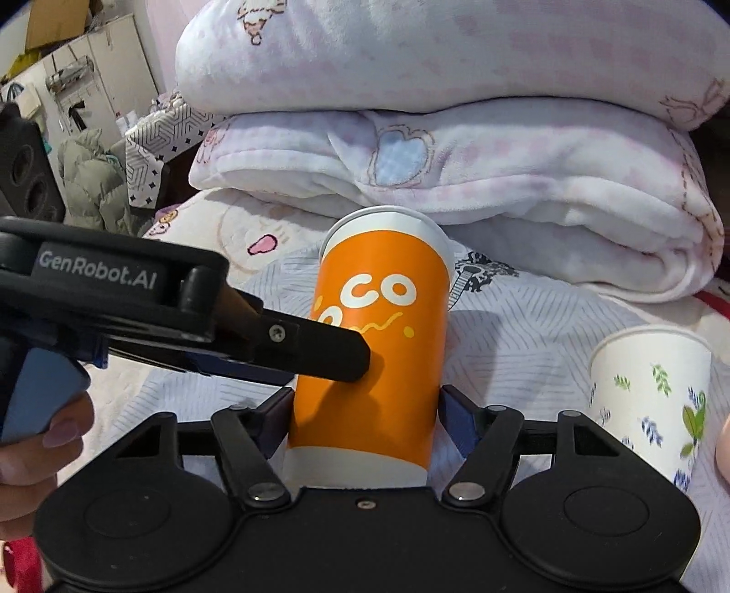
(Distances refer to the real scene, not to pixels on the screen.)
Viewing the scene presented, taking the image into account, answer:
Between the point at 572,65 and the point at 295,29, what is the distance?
0.22 metres

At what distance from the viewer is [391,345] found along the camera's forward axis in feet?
0.40

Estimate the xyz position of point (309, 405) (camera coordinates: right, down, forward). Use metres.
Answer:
(-0.019, 0.031, 0.116)

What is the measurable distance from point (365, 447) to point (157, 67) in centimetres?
273.5

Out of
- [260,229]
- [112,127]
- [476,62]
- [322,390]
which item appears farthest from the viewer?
[112,127]

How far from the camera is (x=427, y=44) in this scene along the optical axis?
0.18 m

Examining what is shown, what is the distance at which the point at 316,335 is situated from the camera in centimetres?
10.7

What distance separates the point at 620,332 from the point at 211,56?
0.44m

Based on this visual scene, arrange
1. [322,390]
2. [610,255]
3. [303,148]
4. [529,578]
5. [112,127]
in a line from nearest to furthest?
[529,578]
[322,390]
[610,255]
[303,148]
[112,127]

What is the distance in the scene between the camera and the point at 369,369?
0.380ft

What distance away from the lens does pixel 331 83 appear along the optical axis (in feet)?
0.83

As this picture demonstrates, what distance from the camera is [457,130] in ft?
0.76

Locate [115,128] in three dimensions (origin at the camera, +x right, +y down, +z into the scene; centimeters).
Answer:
(-164.1, -124.7, 152.8)

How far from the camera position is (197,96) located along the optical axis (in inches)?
13.10

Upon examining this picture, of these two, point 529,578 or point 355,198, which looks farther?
point 355,198

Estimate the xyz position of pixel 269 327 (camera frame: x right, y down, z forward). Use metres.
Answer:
(-0.027, 0.003, 0.096)

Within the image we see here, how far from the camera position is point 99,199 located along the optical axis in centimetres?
95.7

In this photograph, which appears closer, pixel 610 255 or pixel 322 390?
pixel 322 390

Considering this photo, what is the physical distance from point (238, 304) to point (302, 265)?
23.2 centimetres

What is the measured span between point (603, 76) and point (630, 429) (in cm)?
21.0

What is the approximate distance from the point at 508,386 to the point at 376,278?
0.11 metres

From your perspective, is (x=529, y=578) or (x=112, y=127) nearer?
(x=529, y=578)

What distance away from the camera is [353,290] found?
5.23 inches
